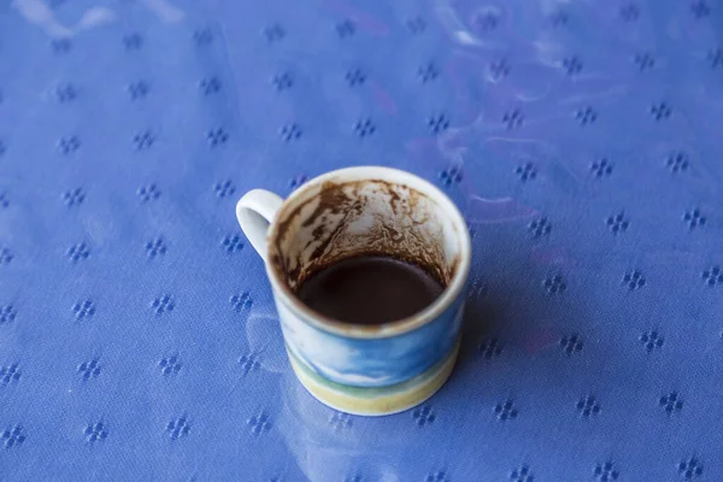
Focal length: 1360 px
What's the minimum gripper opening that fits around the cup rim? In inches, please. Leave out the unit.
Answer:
2.4
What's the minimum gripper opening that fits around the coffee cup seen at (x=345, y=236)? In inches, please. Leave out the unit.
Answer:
2.6
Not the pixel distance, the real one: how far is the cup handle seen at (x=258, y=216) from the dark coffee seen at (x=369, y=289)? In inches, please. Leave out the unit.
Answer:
1.8
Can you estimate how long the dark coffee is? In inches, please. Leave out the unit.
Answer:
2.0
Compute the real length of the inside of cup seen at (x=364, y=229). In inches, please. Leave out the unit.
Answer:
2.4
